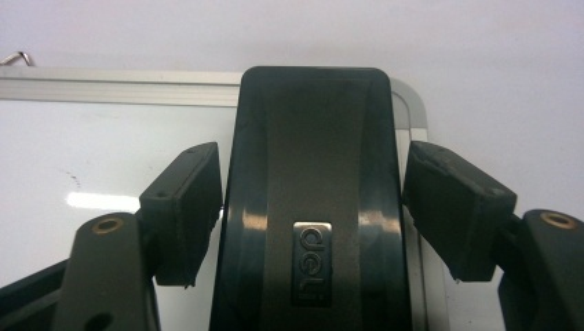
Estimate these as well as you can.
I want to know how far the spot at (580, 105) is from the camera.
13.8 centimetres

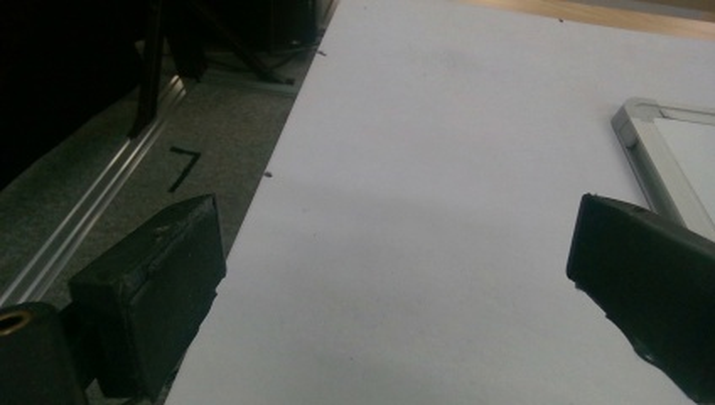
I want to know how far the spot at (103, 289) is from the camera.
5.5 centimetres

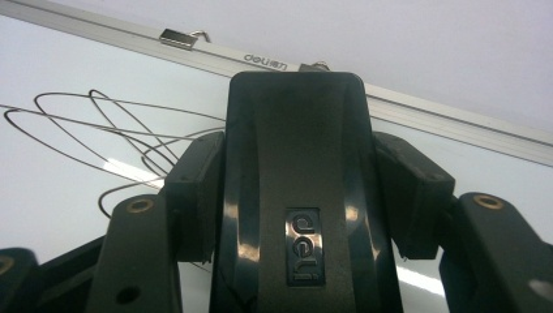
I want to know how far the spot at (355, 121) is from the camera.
9.2 centimetres

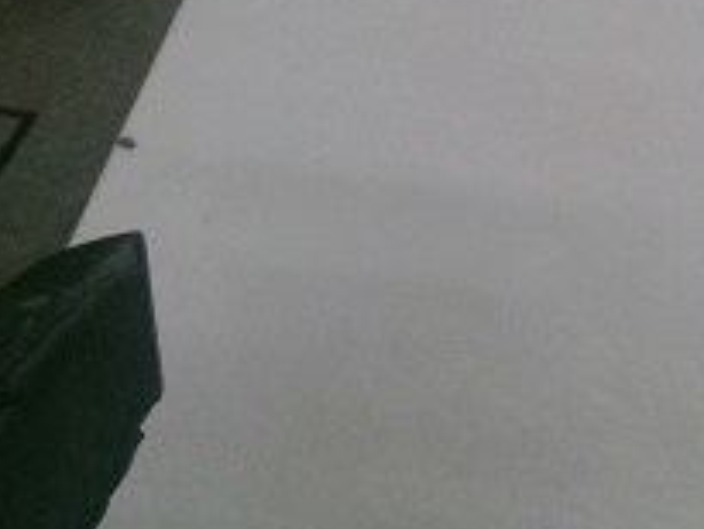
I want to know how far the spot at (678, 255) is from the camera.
17.0 centimetres

